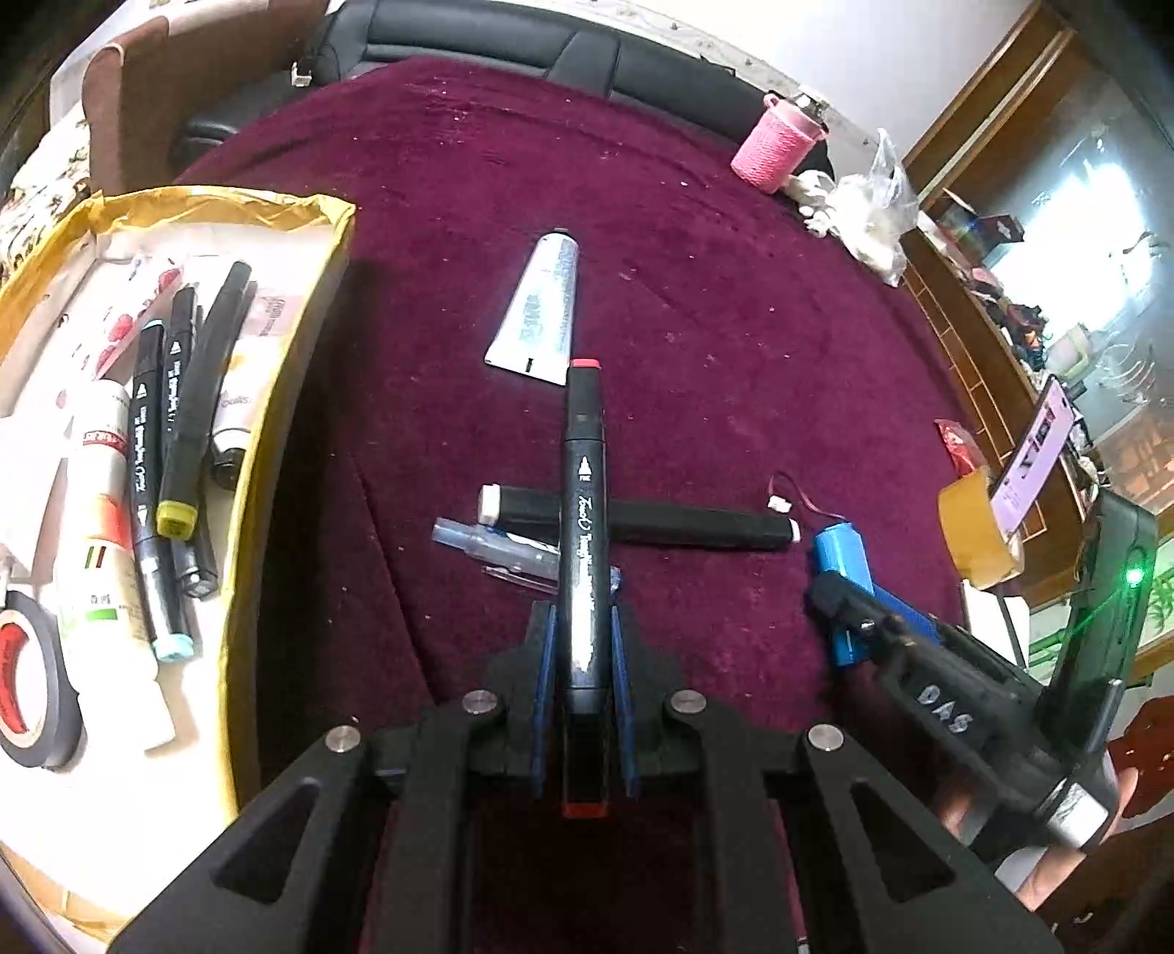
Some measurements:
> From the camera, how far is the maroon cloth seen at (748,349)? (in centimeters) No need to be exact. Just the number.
27
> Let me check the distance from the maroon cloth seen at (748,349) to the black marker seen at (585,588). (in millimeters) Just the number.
224
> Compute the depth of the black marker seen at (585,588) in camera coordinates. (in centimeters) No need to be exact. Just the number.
12
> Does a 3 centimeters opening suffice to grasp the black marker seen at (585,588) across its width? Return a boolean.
True
